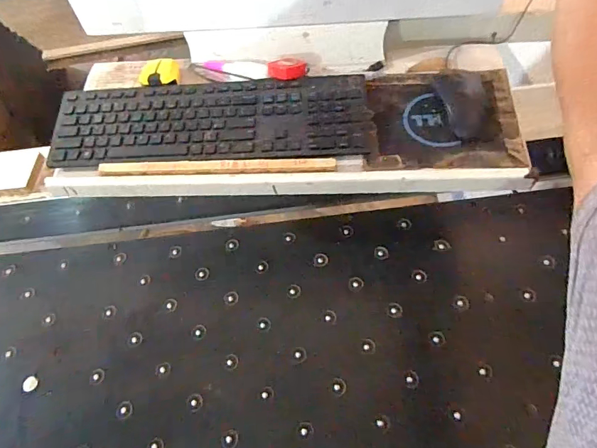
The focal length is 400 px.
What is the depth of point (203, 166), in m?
0.517
